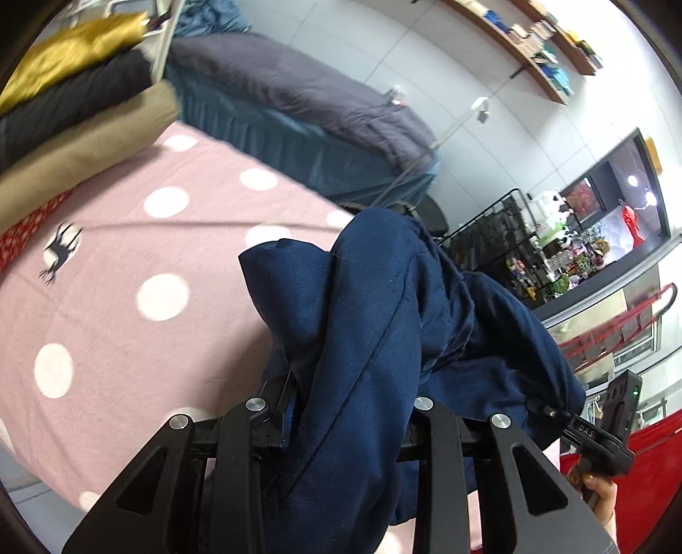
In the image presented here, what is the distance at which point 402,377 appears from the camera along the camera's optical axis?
81mm

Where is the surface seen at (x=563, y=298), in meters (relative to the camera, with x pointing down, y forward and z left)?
(0.105, 1.715, -2.008)

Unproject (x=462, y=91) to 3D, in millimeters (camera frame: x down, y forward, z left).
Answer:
(-1090, 1031, -680)

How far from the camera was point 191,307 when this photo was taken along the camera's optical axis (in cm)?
31.2

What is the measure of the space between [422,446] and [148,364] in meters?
0.321

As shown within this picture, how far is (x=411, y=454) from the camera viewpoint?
6.6 cm

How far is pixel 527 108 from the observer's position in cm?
91.0

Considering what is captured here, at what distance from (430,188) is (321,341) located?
168.6cm

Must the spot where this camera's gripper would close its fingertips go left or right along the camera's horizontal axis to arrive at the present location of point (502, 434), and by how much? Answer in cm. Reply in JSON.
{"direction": "right", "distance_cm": 4.9}

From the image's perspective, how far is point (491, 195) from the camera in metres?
1.374

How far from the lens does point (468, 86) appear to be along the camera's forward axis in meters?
0.995

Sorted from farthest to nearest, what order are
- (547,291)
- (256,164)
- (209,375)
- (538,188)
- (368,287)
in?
(547,291), (538,188), (256,164), (209,375), (368,287)

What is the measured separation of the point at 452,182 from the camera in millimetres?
1439

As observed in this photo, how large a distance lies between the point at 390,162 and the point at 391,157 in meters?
0.022

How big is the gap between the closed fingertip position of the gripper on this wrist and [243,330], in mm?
248

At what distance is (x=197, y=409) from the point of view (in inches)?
10.20

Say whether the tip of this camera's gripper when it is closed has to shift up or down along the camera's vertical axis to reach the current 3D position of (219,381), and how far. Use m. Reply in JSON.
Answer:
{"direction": "down", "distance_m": 0.084}

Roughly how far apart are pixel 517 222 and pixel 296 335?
1376 mm

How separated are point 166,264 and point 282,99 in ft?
2.792

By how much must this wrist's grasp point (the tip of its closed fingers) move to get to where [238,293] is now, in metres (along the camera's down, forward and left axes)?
(-0.025, 0.228, 0.146)

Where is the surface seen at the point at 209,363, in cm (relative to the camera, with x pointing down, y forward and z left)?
(9.7, 29.4, 16.7)

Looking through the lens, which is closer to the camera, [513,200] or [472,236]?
[513,200]

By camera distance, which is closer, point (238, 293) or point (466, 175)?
point (238, 293)

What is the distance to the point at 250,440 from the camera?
6.1 cm

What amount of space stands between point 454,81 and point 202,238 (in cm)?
150.5

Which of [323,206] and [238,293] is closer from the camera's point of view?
[238,293]

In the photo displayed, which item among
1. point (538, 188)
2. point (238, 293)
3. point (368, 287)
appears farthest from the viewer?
point (538, 188)
